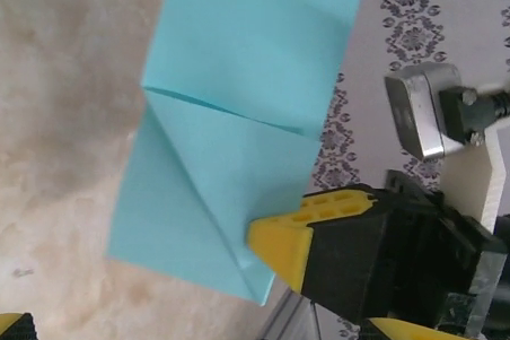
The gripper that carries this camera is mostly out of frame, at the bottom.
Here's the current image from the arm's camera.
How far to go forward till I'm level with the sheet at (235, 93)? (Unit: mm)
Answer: approx. 151 millimeters
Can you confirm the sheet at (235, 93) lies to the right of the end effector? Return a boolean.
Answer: true
